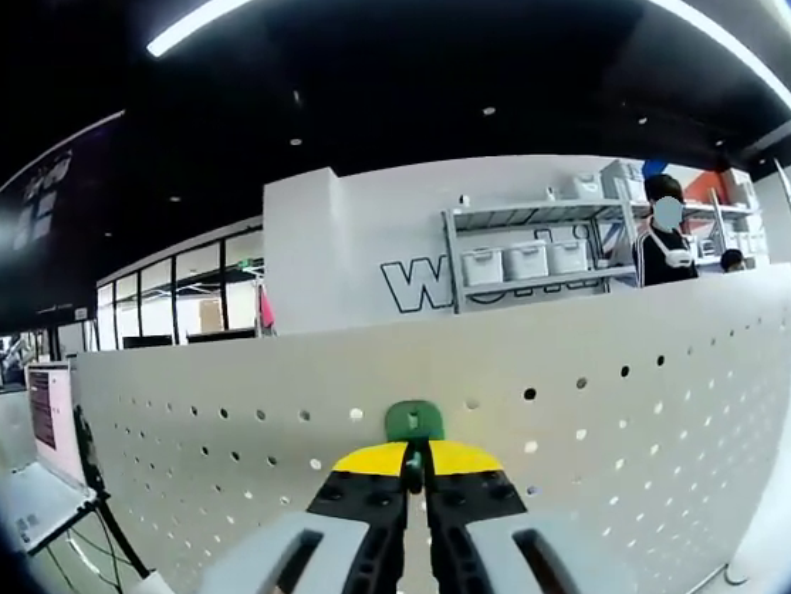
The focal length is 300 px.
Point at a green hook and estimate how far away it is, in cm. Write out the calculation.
Location: (413, 422)
Endpoints: (383, 421), (442, 419)
Apparent span = √((442 − 383)² + (421 − 419)²) = 59 px
Actual span ≈ 2.4 cm
Distance from the camera = focal length × actual span ÷ apparent span = 300 × 2.4 ÷ 59 = 12.2 cm
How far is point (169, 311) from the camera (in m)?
3.37
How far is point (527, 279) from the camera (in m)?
1.99
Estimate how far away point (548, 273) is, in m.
2.02
